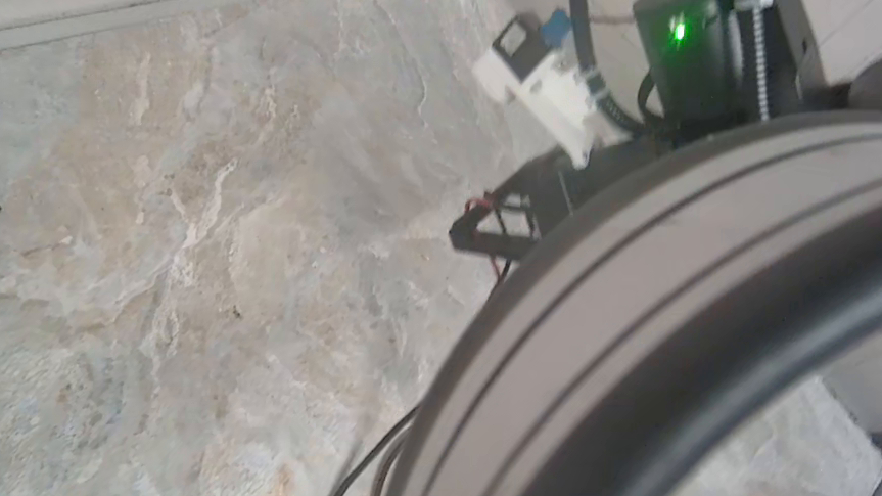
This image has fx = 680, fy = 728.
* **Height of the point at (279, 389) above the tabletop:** 0 centimetres
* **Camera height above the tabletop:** 46 centimetres
